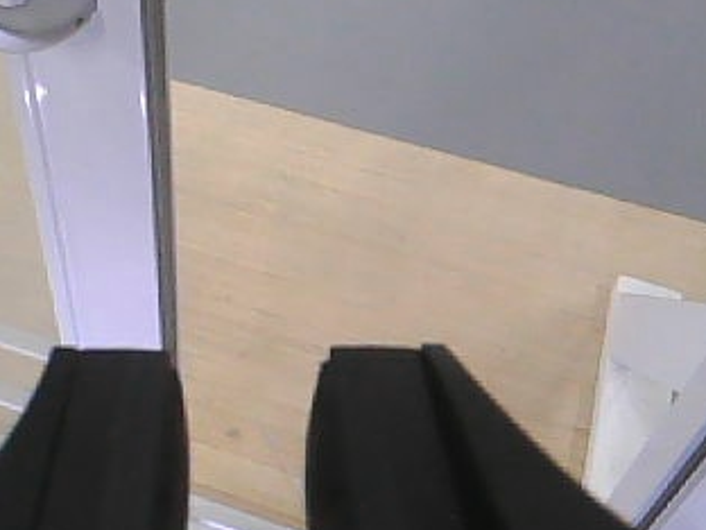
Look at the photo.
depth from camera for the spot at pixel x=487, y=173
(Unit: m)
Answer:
1.45 m
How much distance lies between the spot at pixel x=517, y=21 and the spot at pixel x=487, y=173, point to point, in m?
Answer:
0.32 m
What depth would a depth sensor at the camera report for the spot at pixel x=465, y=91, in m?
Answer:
1.55 m
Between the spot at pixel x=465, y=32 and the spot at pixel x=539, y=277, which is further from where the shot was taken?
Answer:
The spot at pixel x=465, y=32
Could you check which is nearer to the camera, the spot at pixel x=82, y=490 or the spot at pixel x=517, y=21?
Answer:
The spot at pixel x=82, y=490
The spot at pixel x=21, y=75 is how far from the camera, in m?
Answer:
0.53 m
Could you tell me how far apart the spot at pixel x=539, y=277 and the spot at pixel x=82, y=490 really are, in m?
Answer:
1.30 m
